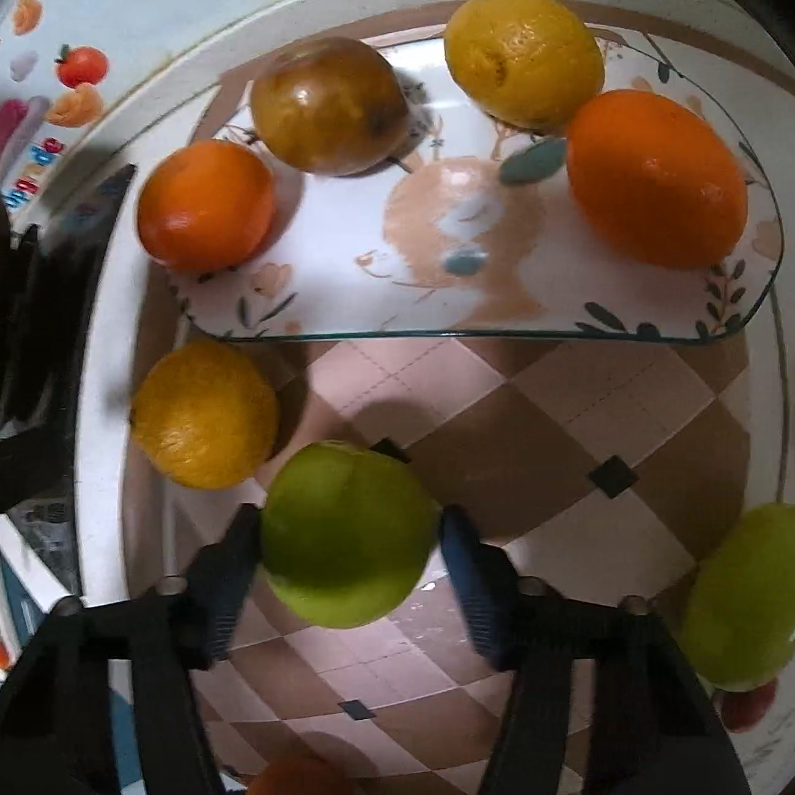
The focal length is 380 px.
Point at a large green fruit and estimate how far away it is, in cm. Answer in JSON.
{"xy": [347, 520], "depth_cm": 9.4}
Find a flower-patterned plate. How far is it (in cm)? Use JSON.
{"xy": [422, 244], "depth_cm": 12.7}
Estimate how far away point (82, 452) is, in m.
0.24
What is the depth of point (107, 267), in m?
0.24
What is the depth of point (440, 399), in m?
0.13
